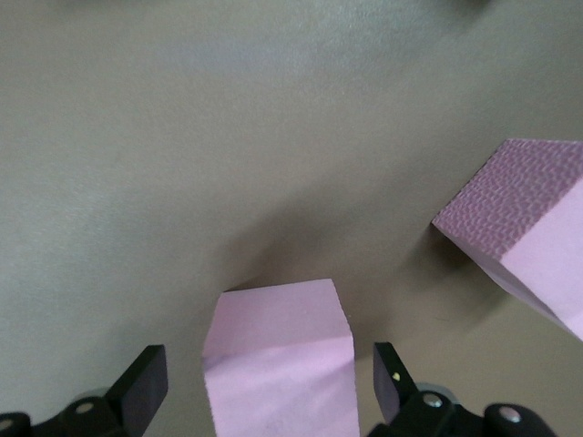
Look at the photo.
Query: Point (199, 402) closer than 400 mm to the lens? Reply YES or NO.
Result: YES
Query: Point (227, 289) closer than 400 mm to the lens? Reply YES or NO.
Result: YES
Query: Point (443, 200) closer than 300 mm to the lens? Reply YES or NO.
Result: YES
